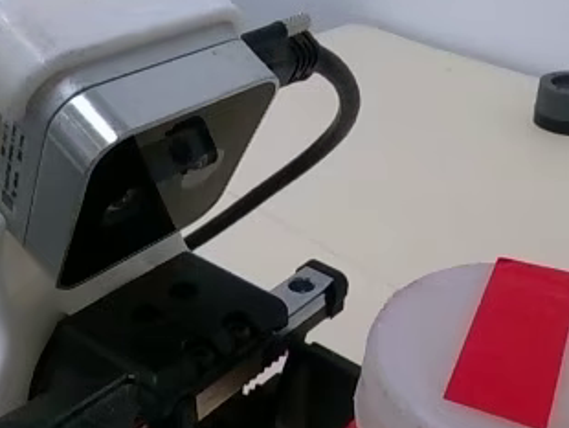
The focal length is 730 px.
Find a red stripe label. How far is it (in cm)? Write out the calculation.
Position in the image: (505, 377)
Edges: (473, 325), (562, 354)
Size in the image = sqrt((562 - 473)**2 + (354 - 325)**2) = 94 px
Real size ~ 1.2 cm
Depth = focal length * real size / size in the image = 730 * 1.2 / 94 = 9.3 cm
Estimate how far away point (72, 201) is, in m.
0.11
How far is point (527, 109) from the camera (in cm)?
62.7
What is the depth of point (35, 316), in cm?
14.4
